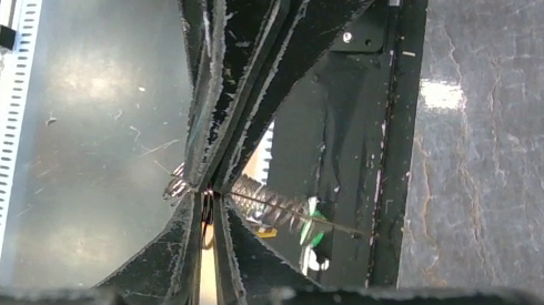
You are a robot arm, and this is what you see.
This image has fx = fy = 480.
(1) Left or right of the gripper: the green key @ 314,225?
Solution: right
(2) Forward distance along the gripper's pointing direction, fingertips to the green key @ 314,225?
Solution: around 16.4 cm
